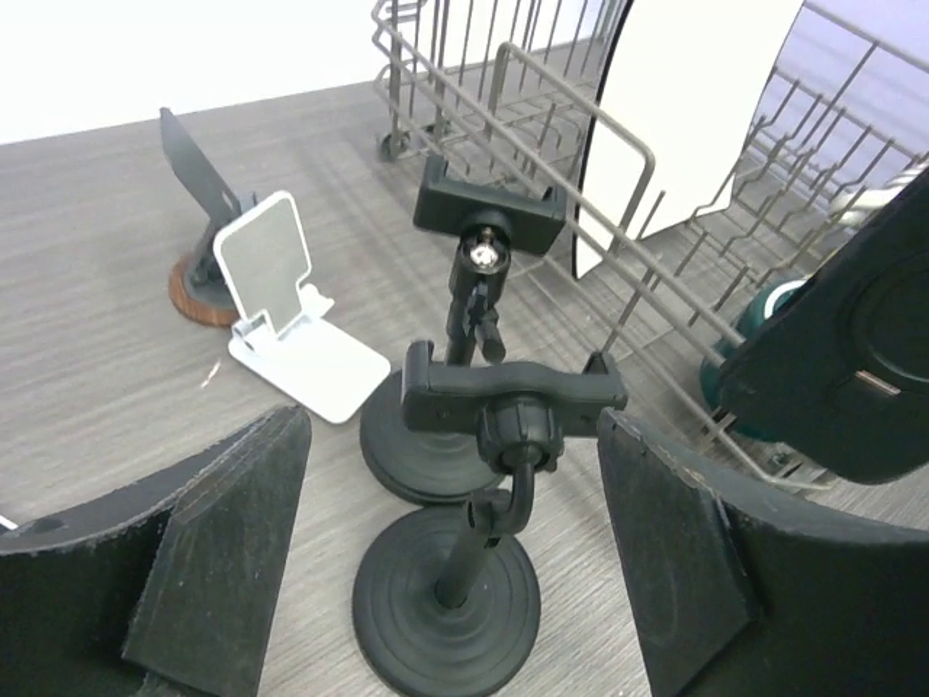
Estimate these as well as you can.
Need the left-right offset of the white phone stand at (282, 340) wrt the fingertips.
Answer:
left 12.5 cm
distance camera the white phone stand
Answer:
approx. 40.3 cm
